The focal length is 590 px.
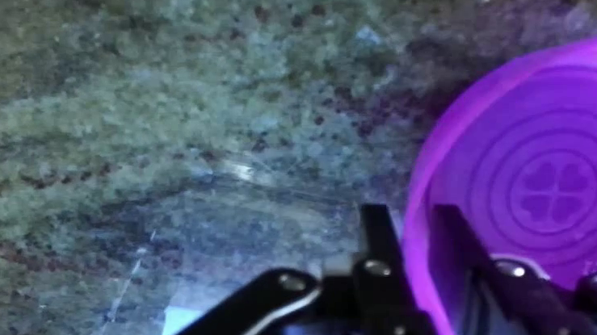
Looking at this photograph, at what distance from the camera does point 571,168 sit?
19.7cm

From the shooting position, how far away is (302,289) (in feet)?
0.388

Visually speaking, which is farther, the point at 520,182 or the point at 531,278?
the point at 520,182

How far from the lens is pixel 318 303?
12.1 centimetres

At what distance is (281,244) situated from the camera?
0.680 feet

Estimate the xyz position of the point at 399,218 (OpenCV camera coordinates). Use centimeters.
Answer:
(3.5, 1.8, 20.5)

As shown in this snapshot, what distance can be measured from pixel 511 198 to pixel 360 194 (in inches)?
2.01

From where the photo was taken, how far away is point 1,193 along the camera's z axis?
199 millimetres

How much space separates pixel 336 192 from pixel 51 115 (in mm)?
96

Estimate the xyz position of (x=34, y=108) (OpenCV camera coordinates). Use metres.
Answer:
(-0.084, -0.019, 0.190)

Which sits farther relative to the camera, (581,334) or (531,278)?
(531,278)

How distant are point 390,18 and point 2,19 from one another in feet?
0.384

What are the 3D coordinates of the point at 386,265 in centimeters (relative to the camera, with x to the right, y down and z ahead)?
(1.9, 2.2, 13.0)

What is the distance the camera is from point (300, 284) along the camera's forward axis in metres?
0.120

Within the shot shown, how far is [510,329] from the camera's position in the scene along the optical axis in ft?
0.356

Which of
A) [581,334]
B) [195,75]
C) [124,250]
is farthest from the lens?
[124,250]

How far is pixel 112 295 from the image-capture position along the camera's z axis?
0.699 ft

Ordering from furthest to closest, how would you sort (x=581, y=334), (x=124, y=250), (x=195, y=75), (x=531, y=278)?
1. (x=124, y=250)
2. (x=195, y=75)
3. (x=531, y=278)
4. (x=581, y=334)

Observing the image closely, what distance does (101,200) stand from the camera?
0.201 metres

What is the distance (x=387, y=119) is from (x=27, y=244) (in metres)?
0.131

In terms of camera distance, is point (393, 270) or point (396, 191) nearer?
point (393, 270)

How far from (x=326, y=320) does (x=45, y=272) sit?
131mm

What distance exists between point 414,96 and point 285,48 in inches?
1.72
